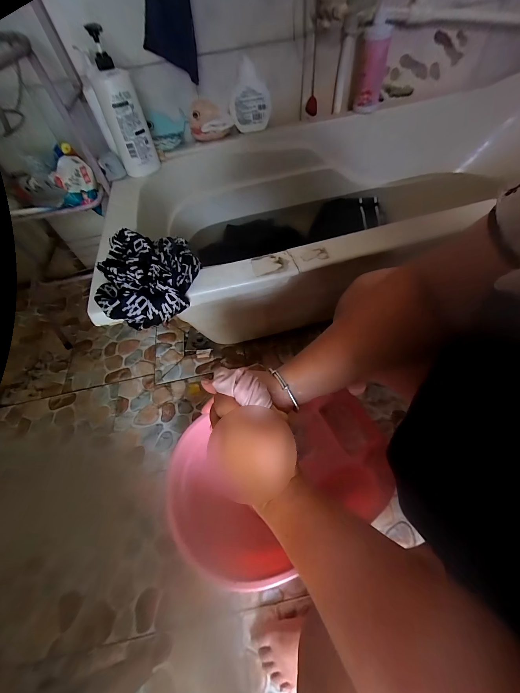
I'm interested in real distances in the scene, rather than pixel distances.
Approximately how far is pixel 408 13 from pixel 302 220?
22.37 inches

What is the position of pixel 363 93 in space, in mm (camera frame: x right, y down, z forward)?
(311, -758, 811)

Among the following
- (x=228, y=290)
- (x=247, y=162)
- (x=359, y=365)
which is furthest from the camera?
(x=247, y=162)

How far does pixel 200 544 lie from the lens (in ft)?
1.71

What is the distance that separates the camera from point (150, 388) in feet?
2.80

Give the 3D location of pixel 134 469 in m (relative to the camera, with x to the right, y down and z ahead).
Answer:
(-0.330, 0.323, 0.710)

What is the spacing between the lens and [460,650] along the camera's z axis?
0.491 ft

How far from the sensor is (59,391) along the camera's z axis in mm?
890

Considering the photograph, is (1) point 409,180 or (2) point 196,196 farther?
(1) point 409,180

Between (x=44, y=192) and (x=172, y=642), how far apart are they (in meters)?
1.19

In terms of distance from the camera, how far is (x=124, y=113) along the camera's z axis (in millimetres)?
672

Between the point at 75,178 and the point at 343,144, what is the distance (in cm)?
84.1

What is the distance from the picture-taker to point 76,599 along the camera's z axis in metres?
0.58

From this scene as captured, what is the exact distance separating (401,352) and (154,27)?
3.243 ft

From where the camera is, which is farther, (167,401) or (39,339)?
(39,339)

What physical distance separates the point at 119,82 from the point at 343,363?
834mm

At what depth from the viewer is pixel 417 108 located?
0.93m

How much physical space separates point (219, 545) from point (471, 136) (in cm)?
150.6

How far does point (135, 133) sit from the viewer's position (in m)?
0.71

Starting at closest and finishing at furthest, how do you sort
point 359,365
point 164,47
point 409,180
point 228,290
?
point 359,365
point 228,290
point 164,47
point 409,180

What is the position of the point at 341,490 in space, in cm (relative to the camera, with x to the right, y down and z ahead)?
(15.8, 28.1, 52.8)

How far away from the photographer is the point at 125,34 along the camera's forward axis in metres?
0.71
